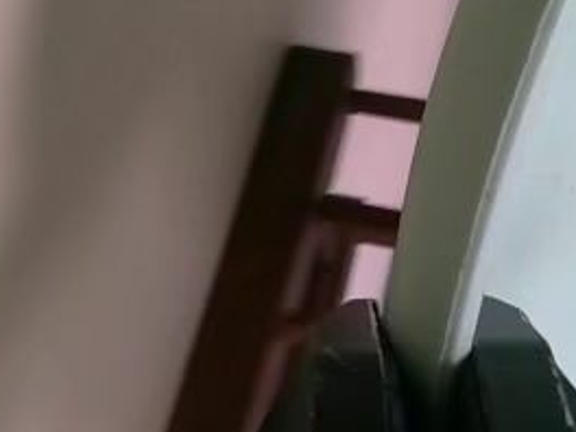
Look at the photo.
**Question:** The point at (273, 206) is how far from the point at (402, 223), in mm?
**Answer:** About 152 mm apart.

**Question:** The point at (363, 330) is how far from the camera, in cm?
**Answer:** I'd estimate 8.0 cm.

